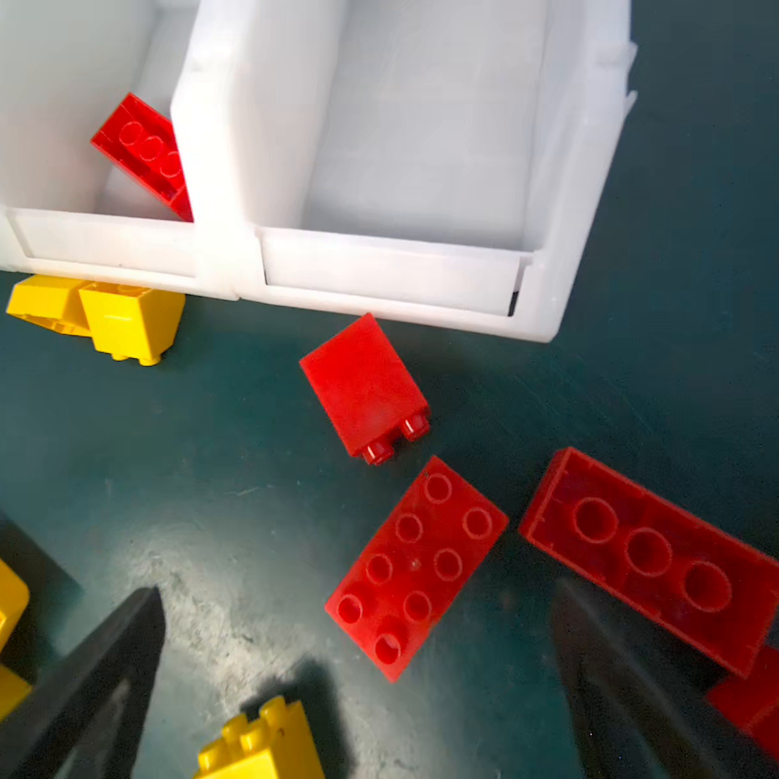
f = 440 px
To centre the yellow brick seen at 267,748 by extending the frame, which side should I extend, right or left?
left
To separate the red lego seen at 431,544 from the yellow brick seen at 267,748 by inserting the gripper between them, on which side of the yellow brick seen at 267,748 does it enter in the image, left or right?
right
